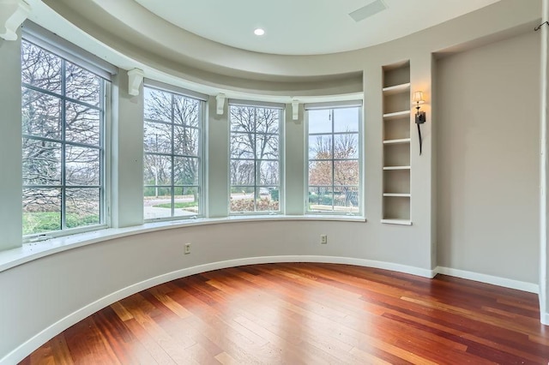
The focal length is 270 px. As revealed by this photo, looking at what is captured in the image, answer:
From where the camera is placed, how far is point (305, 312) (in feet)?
7.92

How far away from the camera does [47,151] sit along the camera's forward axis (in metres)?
2.29

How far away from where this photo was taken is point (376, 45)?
3521 millimetres

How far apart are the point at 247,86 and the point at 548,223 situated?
3.45m

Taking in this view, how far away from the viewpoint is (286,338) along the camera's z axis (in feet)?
6.62

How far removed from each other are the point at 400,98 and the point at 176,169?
3063mm

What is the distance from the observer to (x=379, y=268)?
11.8 feet

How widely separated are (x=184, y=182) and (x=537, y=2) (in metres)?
4.11

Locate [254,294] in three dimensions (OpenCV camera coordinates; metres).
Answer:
(-0.21, 1.15, 2.81)

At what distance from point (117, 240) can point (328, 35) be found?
319 centimetres

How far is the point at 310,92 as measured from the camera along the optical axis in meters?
3.97

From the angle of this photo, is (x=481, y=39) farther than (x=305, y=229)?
No

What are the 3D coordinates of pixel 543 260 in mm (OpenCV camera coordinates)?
(2189, 632, 2232)

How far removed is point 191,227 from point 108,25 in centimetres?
222

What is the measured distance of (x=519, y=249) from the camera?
9.41ft

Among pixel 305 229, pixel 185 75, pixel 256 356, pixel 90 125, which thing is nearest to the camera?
pixel 256 356

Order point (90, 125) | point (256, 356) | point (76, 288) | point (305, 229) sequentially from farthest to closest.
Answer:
point (305, 229) → point (90, 125) → point (76, 288) → point (256, 356)

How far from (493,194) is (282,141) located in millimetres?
2656

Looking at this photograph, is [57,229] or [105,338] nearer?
[105,338]

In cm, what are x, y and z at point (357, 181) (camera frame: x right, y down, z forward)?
(120, -2, 398)

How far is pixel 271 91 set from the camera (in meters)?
3.93

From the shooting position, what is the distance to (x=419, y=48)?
326 centimetres
